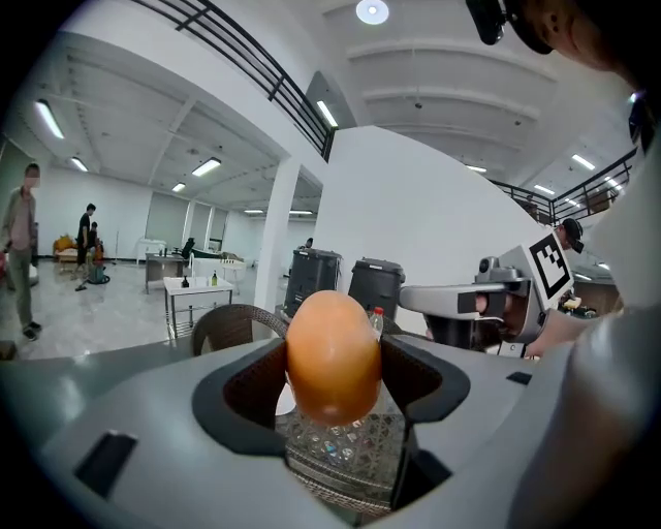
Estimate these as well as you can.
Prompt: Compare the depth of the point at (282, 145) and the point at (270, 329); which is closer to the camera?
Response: point at (270, 329)

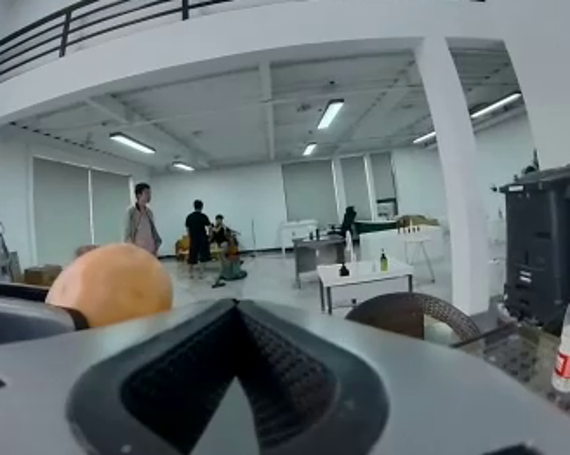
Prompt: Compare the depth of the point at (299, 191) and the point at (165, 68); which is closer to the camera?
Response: point at (165, 68)

